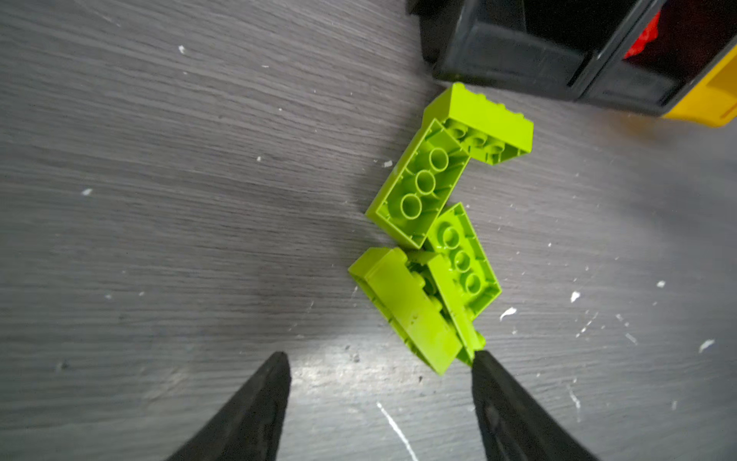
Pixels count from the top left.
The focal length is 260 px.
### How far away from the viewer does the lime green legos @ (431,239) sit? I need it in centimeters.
Around 15.4 centimetres.

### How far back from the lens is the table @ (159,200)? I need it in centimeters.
Around 11.7 centimetres.

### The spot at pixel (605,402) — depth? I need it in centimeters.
Around 22.3 centimetres.

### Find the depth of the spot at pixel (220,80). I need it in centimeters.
Around 12.8 centimetres.

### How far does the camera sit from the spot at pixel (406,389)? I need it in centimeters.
Around 15.6 centimetres.

